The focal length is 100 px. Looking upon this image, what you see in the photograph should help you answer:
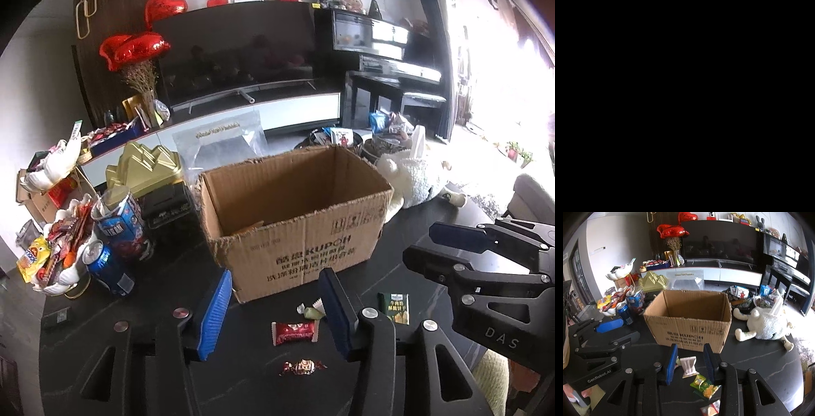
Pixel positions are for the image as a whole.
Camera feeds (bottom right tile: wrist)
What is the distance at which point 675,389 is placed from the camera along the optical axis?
0.235 metres

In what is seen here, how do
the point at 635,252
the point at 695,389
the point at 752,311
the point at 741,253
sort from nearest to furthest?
the point at 695,389, the point at 752,311, the point at 741,253, the point at 635,252

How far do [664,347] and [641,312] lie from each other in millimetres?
255

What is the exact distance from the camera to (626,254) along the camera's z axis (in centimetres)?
183.8

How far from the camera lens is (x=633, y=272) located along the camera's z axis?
2.272 m

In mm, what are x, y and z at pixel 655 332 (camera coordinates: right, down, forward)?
(-110, 39, 288)

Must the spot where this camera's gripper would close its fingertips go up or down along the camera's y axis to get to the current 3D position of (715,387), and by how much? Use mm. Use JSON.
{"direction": "down", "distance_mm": 158}

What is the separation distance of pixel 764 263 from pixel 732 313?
1.298 m

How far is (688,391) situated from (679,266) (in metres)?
1.520

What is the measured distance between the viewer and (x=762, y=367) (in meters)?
0.243

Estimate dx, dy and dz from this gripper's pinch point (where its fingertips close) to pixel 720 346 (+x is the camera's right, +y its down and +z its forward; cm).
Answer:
(8.8, 4.2, 14.0)

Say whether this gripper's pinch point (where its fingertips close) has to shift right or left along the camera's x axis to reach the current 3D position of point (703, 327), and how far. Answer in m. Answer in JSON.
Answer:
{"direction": "right", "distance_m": 0.029}

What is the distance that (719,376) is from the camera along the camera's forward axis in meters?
0.065

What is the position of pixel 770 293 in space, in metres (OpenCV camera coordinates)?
(0.465, -0.156, 0.403)

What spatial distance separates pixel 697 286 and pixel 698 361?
37.1cm

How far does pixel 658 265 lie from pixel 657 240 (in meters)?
0.592

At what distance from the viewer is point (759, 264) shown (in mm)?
1084

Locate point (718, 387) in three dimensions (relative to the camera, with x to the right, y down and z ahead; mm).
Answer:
(79, 196, 220)

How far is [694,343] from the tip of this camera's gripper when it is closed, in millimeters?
159

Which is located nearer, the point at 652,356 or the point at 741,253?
the point at 652,356

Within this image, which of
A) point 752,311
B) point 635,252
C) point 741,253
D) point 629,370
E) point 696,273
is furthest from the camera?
point 635,252

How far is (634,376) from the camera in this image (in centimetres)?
6.0

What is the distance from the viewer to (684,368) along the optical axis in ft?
0.878

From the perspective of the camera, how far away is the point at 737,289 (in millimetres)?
429

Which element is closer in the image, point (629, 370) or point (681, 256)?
point (629, 370)

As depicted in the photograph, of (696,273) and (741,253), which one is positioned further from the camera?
(741,253)

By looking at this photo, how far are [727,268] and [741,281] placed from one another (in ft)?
0.970
